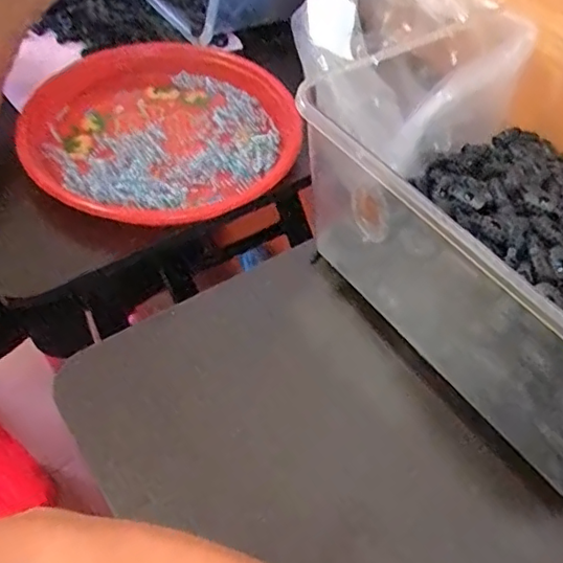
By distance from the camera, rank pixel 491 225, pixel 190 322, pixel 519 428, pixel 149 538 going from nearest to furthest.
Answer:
pixel 149 538 → pixel 519 428 → pixel 491 225 → pixel 190 322

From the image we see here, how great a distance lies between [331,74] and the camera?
53.2 cm

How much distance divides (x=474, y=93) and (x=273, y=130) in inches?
7.07

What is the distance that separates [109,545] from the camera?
0.934 ft

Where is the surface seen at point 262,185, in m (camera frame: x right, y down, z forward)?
(-0.016, -0.078, 0.501)

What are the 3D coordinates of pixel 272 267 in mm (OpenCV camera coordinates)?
(-7, -11, 474)

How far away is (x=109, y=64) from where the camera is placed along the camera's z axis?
0.59m

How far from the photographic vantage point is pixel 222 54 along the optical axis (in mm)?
637

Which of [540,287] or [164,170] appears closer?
[540,287]

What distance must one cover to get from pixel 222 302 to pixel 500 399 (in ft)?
0.68

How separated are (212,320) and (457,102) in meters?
0.27

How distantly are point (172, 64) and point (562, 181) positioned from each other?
39.1 cm

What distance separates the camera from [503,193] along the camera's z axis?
443 mm

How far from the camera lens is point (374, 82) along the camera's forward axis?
20.87 inches

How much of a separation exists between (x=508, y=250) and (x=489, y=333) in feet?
0.22

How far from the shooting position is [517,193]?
43.7cm

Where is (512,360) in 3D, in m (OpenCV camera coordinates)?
(0.135, 0.046, 0.358)

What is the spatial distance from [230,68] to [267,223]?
0.17m

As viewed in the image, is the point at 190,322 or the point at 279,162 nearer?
the point at 190,322

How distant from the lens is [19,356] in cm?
124.4

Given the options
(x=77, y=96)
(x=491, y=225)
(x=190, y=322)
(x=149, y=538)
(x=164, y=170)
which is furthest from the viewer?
(x=77, y=96)

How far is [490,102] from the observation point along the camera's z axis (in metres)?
0.53

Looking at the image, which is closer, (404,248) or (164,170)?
(404,248)
